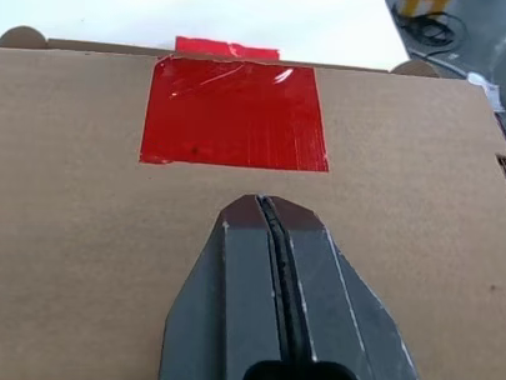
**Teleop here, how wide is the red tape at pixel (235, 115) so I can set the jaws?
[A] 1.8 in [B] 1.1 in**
A

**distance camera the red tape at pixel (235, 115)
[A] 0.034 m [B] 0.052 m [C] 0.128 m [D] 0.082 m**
C

